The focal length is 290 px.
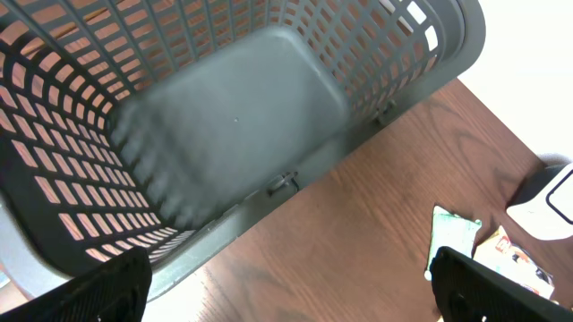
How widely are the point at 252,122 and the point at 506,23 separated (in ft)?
1.472

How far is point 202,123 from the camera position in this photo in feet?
1.524

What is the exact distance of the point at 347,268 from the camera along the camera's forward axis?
48.2 centimetres

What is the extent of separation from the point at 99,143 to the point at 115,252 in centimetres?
19.4

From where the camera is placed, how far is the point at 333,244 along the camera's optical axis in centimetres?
48.8

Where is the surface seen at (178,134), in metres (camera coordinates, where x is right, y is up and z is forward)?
(-0.172, 0.042, 0.454)

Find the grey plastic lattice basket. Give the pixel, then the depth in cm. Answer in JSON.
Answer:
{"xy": [225, 117], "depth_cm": 47.2}

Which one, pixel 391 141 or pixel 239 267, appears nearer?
pixel 239 267

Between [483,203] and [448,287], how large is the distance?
1.831 feet

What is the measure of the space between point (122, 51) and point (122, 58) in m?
0.013

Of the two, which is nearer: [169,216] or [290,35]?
[169,216]

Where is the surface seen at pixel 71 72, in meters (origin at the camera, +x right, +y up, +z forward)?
(-0.263, 0.108, 0.347)

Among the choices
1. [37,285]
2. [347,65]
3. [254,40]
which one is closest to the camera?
[37,285]

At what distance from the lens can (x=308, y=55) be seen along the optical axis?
0.520m

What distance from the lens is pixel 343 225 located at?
19.57 inches

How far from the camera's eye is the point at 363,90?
46.4 centimetres

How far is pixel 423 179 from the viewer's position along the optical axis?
537mm

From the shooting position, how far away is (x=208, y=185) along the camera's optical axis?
1.459ft
